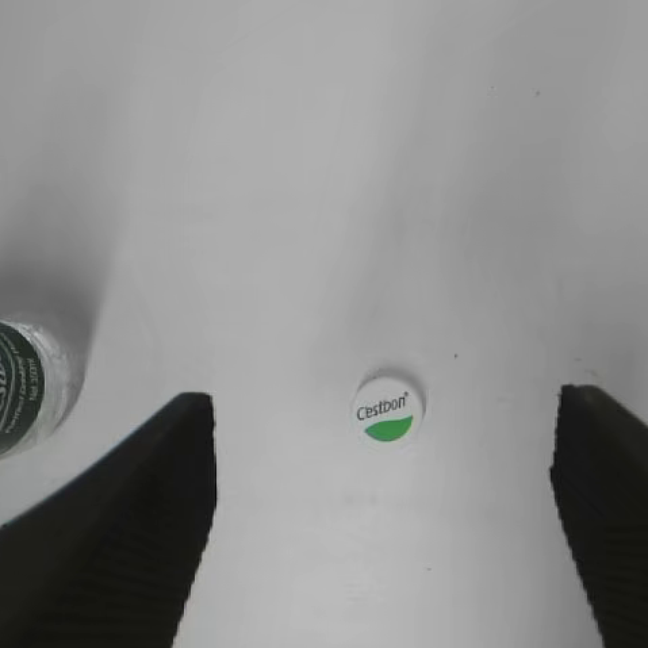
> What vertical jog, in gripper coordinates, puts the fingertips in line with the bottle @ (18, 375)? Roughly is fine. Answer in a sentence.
The gripper's vertical error to the bottle @ (18, 375), expressed in its own frame, is 5 centimetres down.
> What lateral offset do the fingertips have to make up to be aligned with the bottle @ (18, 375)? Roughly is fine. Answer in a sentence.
The arm's lateral step to align the jaws with the bottle @ (18, 375) is 13 centimetres left.
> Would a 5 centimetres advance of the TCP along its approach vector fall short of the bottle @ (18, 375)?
yes
